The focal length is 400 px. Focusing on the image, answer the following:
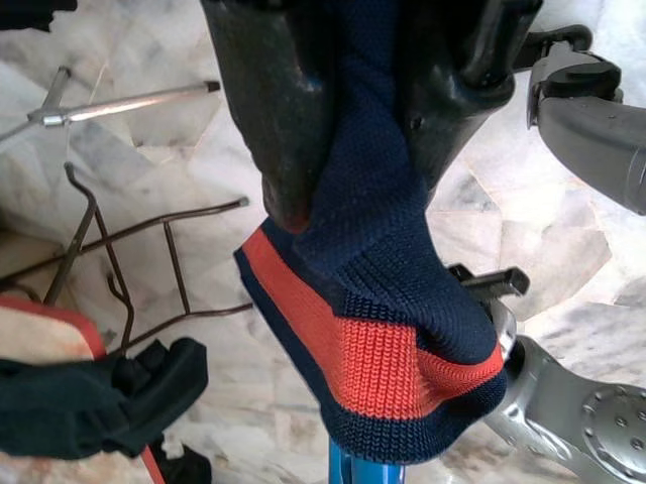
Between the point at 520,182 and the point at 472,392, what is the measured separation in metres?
0.89

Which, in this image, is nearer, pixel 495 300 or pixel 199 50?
pixel 495 300

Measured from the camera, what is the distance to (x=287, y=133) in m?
0.06

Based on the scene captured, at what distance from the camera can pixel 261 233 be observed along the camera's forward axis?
0.443 ft

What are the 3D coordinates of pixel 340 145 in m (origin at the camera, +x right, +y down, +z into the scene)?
(0.002, -0.015, 0.061)

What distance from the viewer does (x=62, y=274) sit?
0.80 meters

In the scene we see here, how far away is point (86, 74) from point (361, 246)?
117.4cm

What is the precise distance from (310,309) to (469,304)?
1.47 inches

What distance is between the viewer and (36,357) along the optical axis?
53.5cm

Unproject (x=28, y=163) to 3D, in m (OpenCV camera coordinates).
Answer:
(-0.882, -0.246, 1.188)

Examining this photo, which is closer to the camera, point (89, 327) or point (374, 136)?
point (374, 136)

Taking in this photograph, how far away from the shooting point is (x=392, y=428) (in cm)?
6.9

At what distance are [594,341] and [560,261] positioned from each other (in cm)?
26.2

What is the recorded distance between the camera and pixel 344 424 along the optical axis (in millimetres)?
71

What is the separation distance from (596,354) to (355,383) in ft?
4.01

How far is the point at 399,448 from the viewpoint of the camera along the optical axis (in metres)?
0.07

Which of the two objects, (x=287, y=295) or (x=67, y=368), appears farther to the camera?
(x=67, y=368)

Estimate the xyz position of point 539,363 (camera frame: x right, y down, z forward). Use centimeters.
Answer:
(15.1, 8.3, 28.2)

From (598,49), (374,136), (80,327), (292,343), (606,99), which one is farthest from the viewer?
(598,49)

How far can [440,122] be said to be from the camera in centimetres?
6.1

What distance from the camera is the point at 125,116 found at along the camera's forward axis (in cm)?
101.6

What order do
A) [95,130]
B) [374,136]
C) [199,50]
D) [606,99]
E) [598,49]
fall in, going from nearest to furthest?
[374,136]
[606,99]
[598,49]
[199,50]
[95,130]

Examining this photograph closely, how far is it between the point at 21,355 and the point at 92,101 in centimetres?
73.2
